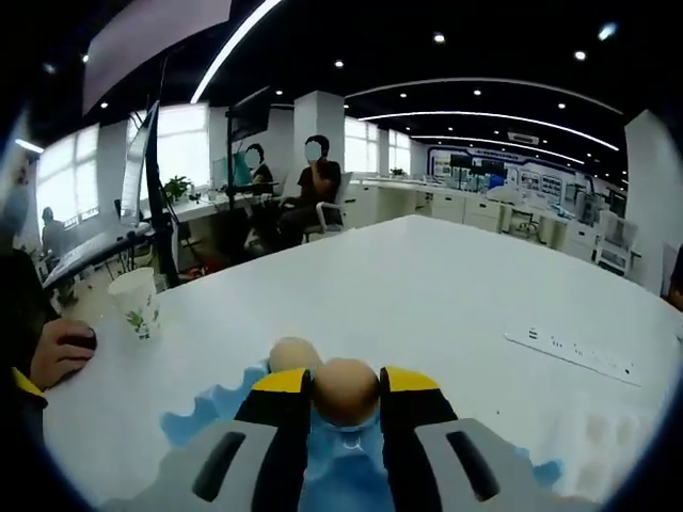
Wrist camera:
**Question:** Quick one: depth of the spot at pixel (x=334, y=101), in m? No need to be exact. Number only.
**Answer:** 3.48

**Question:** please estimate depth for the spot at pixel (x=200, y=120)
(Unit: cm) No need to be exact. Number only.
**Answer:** 293

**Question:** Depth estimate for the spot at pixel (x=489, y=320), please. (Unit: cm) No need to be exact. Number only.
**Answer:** 25

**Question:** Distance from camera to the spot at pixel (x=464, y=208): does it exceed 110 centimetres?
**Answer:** Yes

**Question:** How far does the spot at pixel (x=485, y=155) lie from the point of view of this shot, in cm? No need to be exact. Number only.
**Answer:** 475

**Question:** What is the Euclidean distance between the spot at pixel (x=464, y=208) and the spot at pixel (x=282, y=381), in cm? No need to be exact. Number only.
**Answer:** 250

